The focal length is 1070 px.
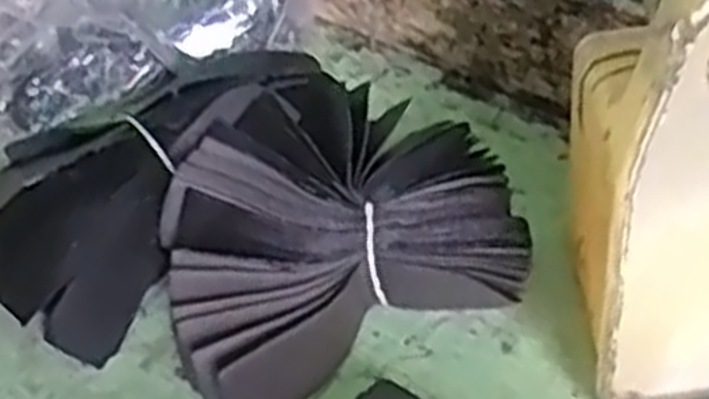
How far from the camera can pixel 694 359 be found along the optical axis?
43.4 centimetres

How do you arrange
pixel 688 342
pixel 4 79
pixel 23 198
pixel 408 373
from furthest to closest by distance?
pixel 4 79
pixel 23 198
pixel 408 373
pixel 688 342

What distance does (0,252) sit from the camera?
0.514m

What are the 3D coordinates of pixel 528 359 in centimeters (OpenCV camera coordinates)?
(7.8, 7.1, 47.6)

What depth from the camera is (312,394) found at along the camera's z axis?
1.521 feet

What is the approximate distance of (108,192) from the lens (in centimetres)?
53.1

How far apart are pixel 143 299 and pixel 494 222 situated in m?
0.170

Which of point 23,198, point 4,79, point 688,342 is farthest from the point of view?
point 4,79

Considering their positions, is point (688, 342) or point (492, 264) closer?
point (688, 342)

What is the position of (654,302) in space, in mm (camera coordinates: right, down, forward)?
(120, 41, 424)

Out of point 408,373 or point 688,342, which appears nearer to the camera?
point 688,342

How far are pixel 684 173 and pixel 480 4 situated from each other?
0.236 m

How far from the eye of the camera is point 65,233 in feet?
1.711

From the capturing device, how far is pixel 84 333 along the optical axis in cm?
50.1

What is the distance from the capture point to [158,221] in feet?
1.704

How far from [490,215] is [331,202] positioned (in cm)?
7.5

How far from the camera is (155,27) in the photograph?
0.628m

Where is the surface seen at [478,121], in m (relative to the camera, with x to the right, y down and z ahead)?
(0.070, -0.044, 0.600)

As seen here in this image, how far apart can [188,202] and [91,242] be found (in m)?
0.051

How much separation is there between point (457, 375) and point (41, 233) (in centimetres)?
21.1

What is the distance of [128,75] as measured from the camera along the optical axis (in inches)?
25.35

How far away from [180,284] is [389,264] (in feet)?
0.309
